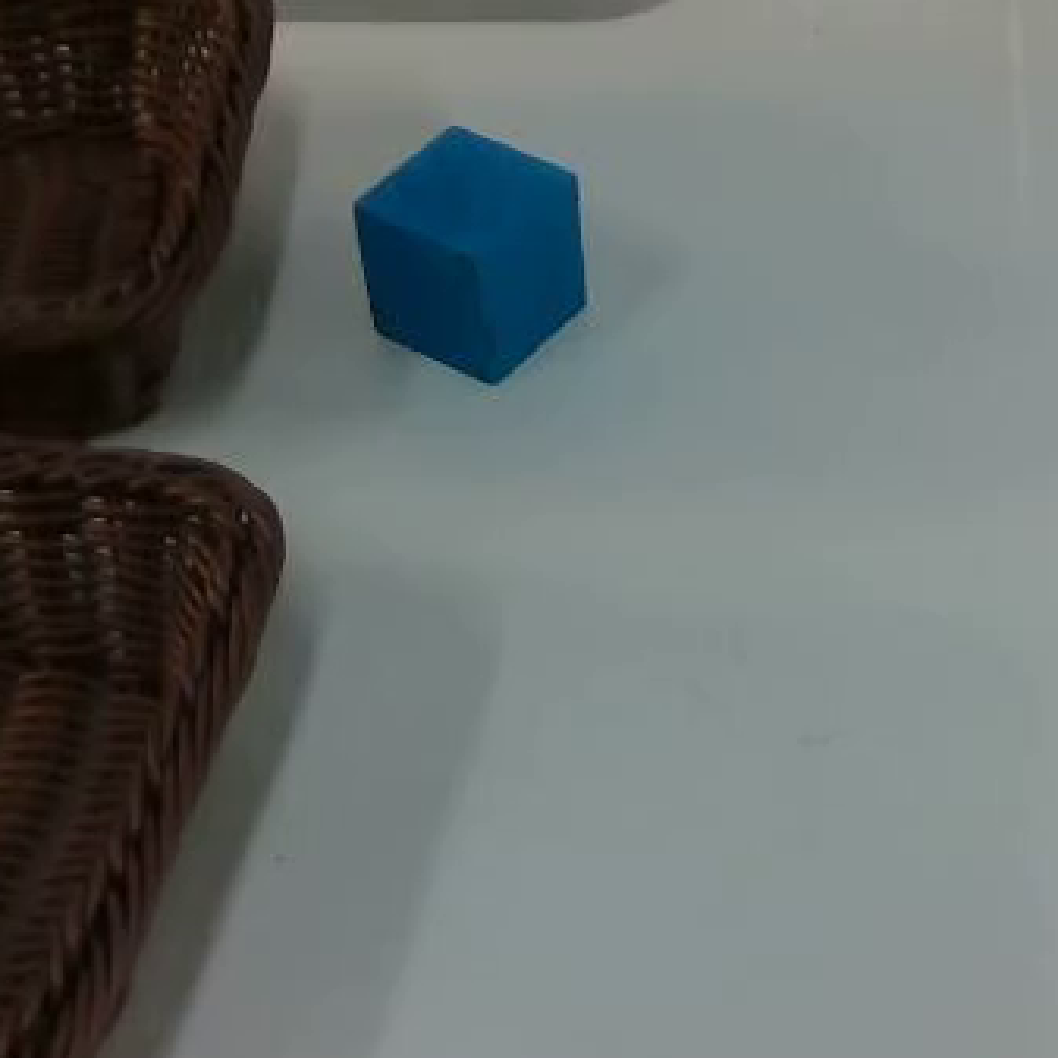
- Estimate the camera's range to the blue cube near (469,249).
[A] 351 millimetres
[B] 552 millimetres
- B
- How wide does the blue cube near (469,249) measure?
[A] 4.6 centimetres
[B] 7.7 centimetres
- B
